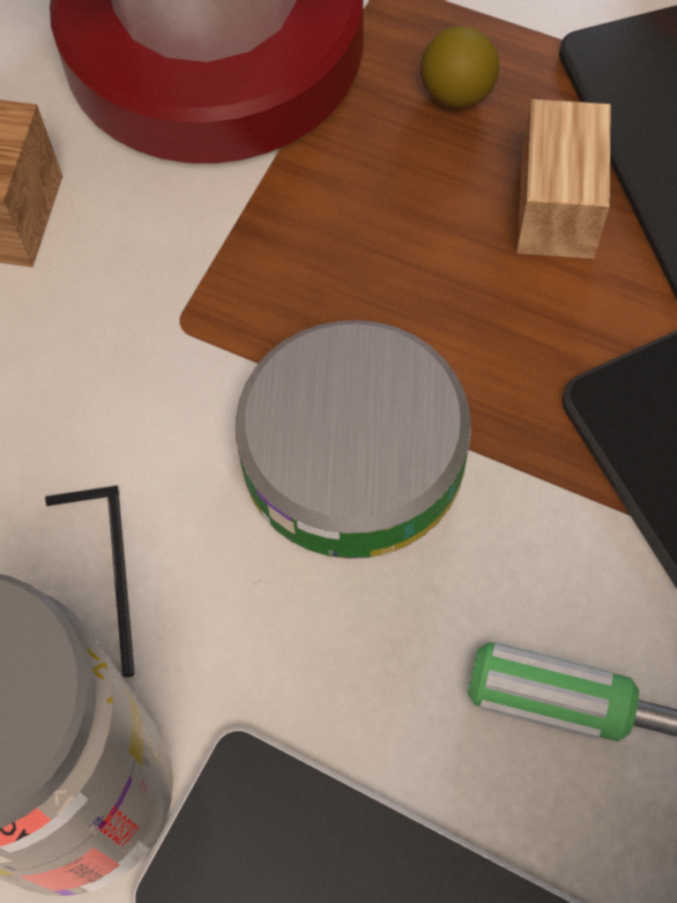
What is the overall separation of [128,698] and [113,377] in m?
0.176

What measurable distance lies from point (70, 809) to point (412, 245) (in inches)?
11.25

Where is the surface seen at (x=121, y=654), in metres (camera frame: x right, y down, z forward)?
(-0.078, 0.072, 0.447)

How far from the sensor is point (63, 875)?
0.370 meters

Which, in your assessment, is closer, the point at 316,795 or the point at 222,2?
the point at 316,795

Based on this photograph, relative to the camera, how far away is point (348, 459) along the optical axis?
0.441 m

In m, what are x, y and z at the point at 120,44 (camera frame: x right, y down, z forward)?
(-0.091, -0.170, 0.523)

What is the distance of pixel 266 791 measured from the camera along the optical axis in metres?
0.420

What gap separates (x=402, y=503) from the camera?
0.434 metres

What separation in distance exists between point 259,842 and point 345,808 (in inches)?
1.19

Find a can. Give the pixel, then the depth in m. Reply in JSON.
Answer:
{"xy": [353, 438], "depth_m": 0.444}

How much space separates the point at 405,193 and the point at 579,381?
11.5 cm

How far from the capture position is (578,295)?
50.8 cm

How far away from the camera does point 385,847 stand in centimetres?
41.2

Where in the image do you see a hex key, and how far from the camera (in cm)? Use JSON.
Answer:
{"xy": [116, 563], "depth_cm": 46.0}

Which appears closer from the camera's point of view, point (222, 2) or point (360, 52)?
point (222, 2)

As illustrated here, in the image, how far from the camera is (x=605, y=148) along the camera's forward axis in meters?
0.491

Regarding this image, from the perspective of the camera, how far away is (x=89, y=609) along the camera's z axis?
0.457 m

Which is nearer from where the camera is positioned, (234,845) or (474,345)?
(234,845)
